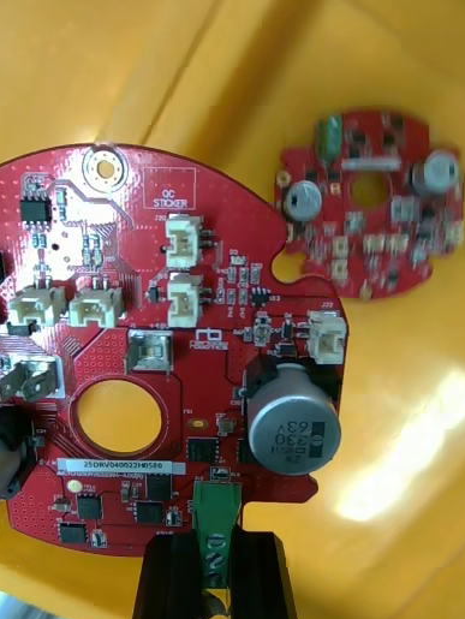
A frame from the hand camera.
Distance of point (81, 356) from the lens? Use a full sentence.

From the lens, point (81, 356) is about 101 mm away.

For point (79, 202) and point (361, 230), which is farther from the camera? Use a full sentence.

Between point (79, 202) and point (361, 230), the one lying at greater depth is point (361, 230).

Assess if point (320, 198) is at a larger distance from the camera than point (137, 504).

yep

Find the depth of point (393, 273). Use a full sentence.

The depth at point (393, 273) is 237 mm.

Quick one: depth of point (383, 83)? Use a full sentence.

The estimated depth of point (383, 83) from the camera is 226 mm.

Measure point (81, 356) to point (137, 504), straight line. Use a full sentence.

The distance of point (81, 356) from point (137, 504) is about 40 mm.

